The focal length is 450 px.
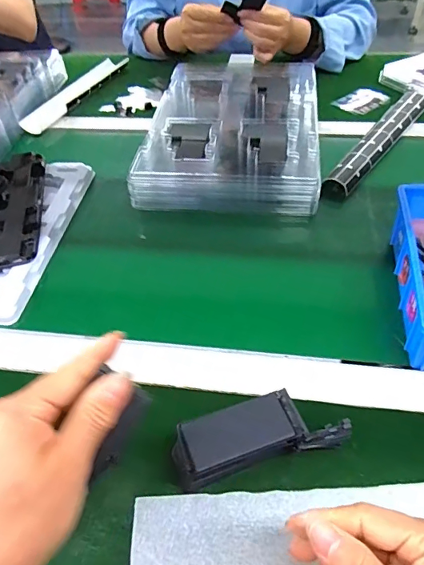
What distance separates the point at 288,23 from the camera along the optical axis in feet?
2.413

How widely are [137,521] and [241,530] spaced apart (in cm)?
7.2

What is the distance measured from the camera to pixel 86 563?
294mm

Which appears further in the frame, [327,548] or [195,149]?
[195,149]

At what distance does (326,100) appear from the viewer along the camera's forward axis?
78.5cm

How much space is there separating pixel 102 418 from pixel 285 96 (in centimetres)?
58.0

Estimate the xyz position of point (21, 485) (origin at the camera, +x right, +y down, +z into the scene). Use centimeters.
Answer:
(-8.9, 9.5, 21.2)

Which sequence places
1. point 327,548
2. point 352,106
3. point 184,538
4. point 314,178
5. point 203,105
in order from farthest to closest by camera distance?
point 352,106, point 203,105, point 314,178, point 184,538, point 327,548

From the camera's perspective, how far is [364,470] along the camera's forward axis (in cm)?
33.0

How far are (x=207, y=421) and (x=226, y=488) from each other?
53 mm

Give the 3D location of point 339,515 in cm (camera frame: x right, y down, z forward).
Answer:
(6.7, 12.3, 23.9)

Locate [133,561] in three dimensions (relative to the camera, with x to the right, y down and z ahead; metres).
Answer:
(-0.052, 0.183, 0.296)

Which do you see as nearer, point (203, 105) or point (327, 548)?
point (327, 548)

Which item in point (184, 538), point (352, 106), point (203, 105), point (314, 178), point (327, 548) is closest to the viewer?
point (327, 548)

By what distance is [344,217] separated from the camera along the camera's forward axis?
0.549 m

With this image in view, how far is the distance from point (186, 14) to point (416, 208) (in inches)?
21.68

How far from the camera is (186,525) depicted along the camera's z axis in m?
0.311

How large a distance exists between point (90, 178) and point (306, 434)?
46.3 cm

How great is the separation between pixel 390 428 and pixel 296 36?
70.2 centimetres

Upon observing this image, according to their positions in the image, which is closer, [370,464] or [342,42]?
[370,464]

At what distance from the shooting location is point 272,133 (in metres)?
0.606

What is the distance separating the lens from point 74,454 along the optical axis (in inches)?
9.15

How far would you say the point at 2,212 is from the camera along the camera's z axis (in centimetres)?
54.3
